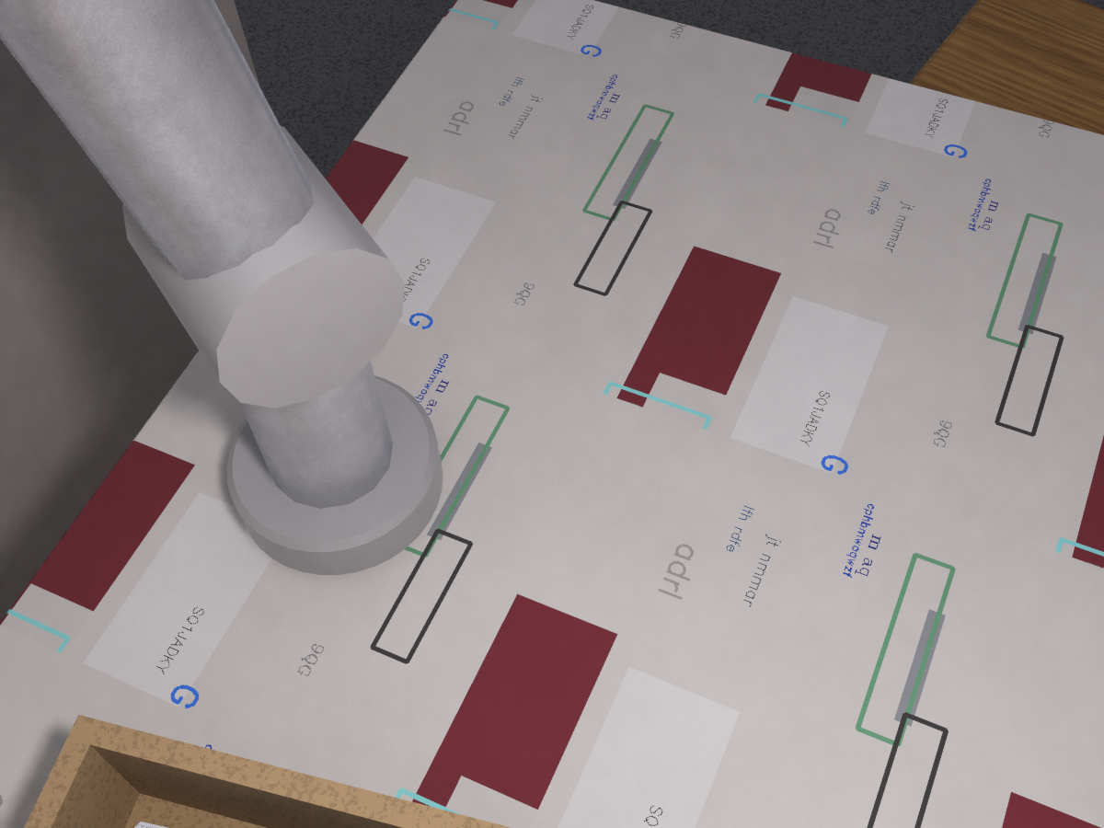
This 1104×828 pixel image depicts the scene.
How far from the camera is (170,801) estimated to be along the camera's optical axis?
0.624 metres

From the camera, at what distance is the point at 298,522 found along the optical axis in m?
0.670

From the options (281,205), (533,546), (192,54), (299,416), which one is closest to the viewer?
(192,54)

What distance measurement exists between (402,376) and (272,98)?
133.0 cm

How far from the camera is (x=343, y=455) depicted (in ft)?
2.099

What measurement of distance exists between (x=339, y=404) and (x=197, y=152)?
7.11 inches

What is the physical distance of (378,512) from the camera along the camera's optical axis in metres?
0.671

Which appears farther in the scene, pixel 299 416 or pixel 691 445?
pixel 691 445

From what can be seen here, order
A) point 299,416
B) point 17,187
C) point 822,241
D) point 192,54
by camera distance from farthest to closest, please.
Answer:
point 17,187
point 822,241
point 299,416
point 192,54

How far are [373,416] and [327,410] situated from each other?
4.2 cm

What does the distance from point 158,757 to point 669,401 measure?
0.342 m

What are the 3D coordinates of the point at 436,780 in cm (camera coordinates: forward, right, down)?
(62.7, -5.7, 18.0)

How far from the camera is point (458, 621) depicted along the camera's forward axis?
2.209ft

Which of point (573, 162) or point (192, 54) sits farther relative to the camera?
point (573, 162)

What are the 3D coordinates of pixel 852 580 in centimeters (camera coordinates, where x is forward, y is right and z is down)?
(67.8, 15.9, 8.8)

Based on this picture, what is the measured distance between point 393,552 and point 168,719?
14.1 cm

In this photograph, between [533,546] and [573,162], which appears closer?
[533,546]

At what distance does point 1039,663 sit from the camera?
648 mm

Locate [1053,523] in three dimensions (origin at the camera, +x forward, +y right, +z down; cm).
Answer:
(69.1, 27.2, 6.0)

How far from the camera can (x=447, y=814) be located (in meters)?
0.543

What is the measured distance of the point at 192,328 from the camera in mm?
528

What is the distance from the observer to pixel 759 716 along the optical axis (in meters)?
0.639

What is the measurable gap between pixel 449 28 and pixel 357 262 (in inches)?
18.36
